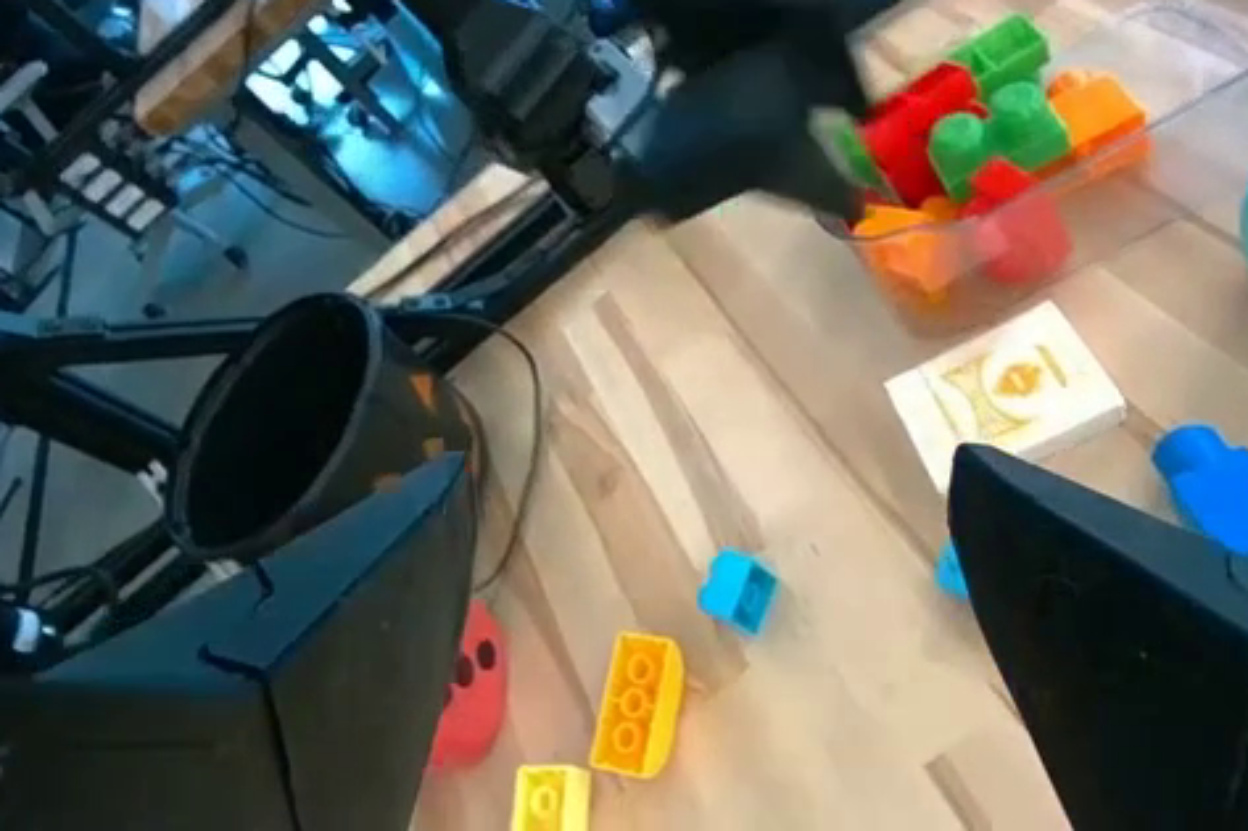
I'm curious how wide the yellow block near (645, 671) is.
1) 1.5 in 2) 0.8 in 3) 2.8 in 4) 0.4 in
1

The yellow block near (645, 671) length?
1) 1.7 in 2) 2.6 in
2

For this image, determine the depth of the green block near (1027, 130).
1) 4.3 in 2) 16.7 in 3) 2.2 in 4) 8.5 in
2

please estimate depth for the yellow block near (645, 671)
1) 45.0 in 2) 17.2 in 3) 27.8 in 4) 10.6 in
2

